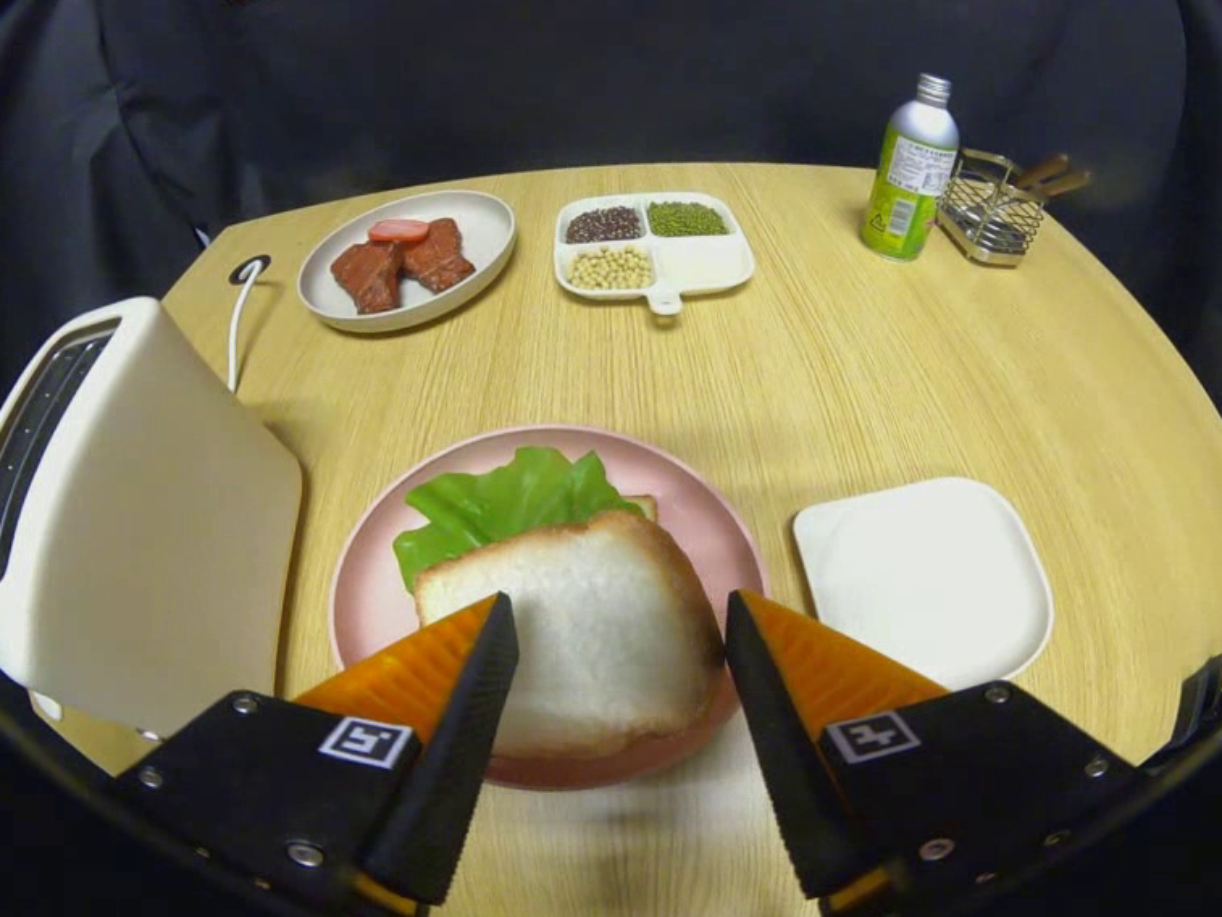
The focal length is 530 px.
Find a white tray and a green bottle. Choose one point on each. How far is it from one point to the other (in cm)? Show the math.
White tray: at (704, 265), depth ≈ 42.1 cm
Green bottle: at (919, 152), depth ≈ 34.9 cm
Gap in the image plane ≈ 21.2 cm
Depth gap = 42.1 − 34.9 = 7.2 cm
Total distance = √(gap in the image plane² + depth gap²) = √(21.2² + 7.2²) = 22.4 cm
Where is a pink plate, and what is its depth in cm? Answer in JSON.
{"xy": [373, 620], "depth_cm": 21.0}
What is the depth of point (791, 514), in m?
0.272
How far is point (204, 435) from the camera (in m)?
0.187
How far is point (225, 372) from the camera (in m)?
0.365
